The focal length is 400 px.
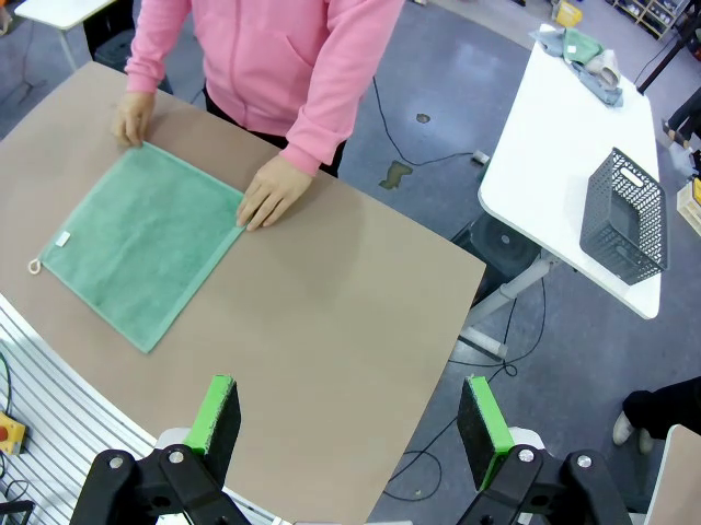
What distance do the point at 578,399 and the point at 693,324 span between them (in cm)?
129.1

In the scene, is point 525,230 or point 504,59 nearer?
point 525,230

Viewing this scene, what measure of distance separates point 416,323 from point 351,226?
22.1 centimetres

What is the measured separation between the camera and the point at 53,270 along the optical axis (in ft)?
2.020

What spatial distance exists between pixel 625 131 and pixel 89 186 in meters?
1.642

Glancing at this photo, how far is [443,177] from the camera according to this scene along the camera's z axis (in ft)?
6.535

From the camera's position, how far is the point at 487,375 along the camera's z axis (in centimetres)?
161.0

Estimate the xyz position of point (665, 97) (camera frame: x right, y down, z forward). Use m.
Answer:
(3.530, -1.948, 3.148)

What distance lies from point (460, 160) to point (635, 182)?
116.8 centimetres

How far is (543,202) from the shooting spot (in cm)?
88.7

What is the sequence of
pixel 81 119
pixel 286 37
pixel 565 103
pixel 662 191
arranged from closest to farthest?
pixel 286 37 < pixel 81 119 < pixel 662 191 < pixel 565 103

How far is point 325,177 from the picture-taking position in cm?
79.4

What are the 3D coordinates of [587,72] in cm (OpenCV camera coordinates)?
(89.1, -75.0, 118.5)

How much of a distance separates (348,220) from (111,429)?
2.110 feet

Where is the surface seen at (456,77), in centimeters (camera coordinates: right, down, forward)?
(69.6, -129.9, 239.0)

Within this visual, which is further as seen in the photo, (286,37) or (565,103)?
(565,103)

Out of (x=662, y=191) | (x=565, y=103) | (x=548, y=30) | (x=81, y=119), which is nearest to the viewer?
(x=81, y=119)

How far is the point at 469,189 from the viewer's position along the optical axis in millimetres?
1992

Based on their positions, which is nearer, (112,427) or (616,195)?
(112,427)

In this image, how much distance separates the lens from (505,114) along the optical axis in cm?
232.5

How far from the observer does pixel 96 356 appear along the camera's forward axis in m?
0.578

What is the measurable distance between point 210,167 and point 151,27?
33.7 centimetres

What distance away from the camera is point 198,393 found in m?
0.591
